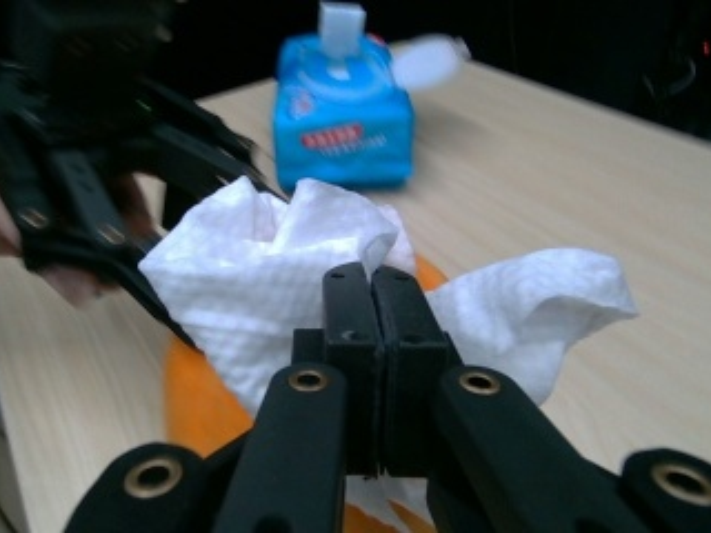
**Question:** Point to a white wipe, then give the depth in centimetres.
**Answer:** <292, 276>, 10.5 centimeters

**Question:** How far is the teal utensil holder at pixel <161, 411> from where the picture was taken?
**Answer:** The camera can't see the teal utensil holder from here.

